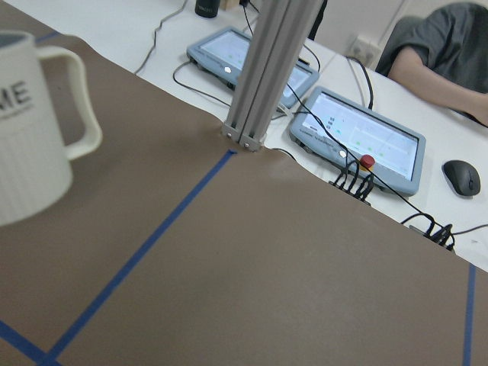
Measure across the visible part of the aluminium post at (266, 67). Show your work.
Real size ≈ 6.4 cm
Edge pixels: (245, 58), (289, 77)
Size in pixels = √((289 − 245)² + (77 − 58)²) = 48 px
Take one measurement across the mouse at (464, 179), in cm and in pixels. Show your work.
Real size ≈ 9.6 cm
Edge pixels: (453, 160), (473, 196)
Size in pixels = √((473 − 453)² + (196 − 160)²) = 41 px
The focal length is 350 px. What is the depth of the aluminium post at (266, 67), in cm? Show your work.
Distance from the camera = focal length × real size ÷ size in pixels = 350 × 6.4 ÷ 48 = 46.7 cm
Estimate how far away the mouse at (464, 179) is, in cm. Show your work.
Distance from the camera = focal length × real size ÷ size in pixels = 350 × 9.6 ÷ 41 = 82.0 cm
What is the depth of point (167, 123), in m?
0.56
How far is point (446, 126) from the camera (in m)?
1.00
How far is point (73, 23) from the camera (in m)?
0.86
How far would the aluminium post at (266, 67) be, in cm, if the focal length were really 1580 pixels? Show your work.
Distance from the camera = focal length × real size ÷ size in pixels = 1580 × 6.4 ÷ 48 = 210.7 cm
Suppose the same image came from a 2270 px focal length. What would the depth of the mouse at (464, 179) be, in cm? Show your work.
Distance from the camera = focal length × real size ÷ size in pixels = 2270 × 9.6 ÷ 41 = 531.5 cm
